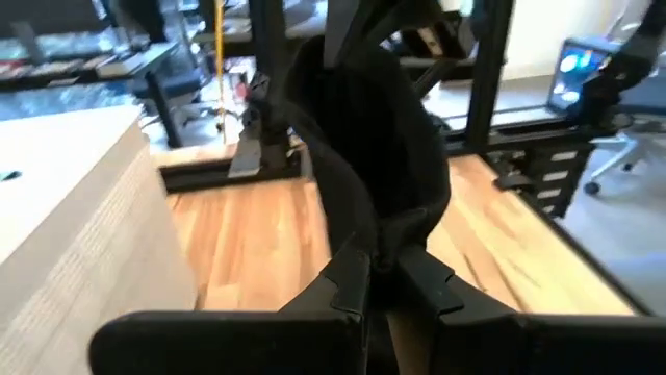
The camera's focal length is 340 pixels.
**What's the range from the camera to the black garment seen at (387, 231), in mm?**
101 mm

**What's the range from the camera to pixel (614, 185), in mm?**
1940 mm

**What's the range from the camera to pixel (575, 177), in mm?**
716 mm

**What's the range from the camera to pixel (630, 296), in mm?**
375 mm

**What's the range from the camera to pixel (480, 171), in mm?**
624 mm

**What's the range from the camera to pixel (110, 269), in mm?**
251 mm

